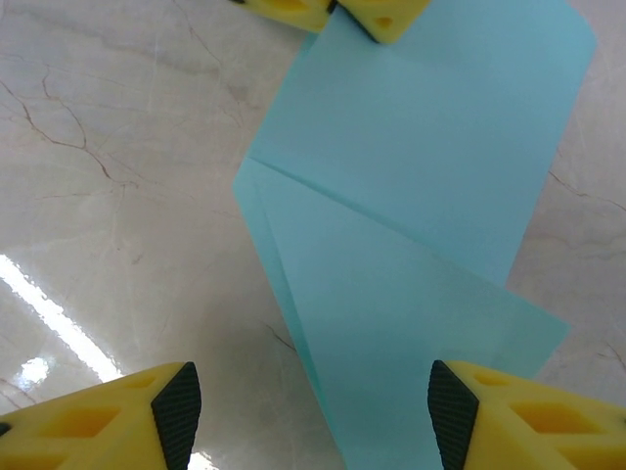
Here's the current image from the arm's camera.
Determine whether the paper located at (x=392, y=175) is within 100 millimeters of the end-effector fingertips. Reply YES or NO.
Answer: YES
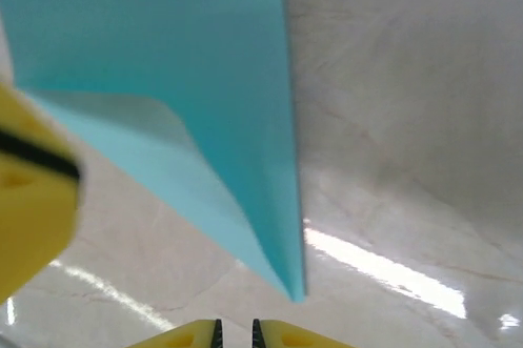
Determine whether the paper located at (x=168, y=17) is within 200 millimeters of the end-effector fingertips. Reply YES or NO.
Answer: YES
